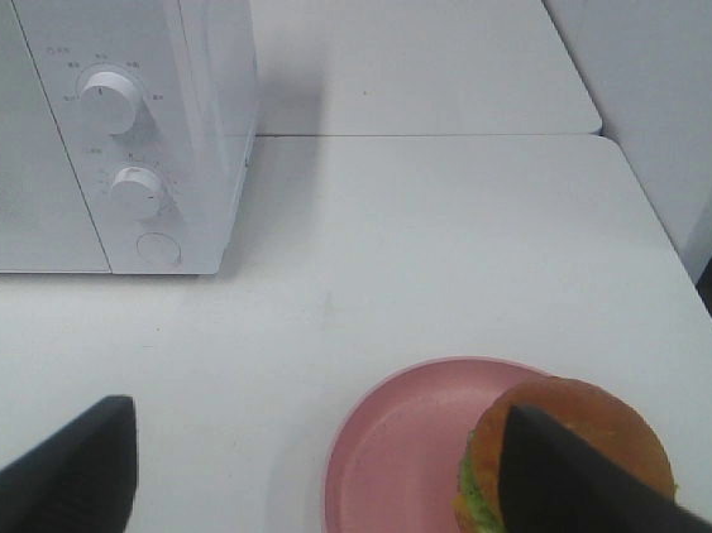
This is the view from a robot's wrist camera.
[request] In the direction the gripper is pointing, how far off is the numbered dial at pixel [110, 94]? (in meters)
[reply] 0.315 meters.
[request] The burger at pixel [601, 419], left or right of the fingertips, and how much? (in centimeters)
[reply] Right: 14.3 centimeters.
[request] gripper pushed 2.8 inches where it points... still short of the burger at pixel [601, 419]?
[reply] Yes.
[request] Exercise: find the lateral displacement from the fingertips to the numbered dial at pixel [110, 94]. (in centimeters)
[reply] Left: 12.8 centimeters.
